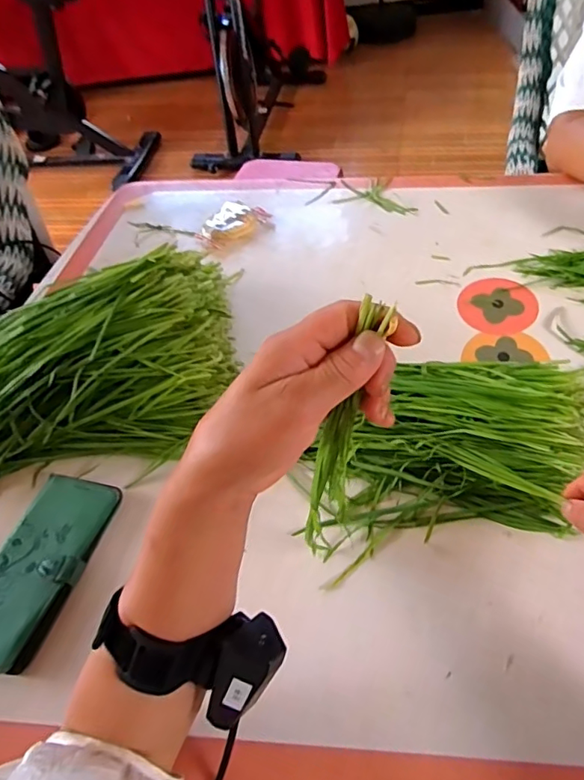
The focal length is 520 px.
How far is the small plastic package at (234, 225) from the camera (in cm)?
75.6
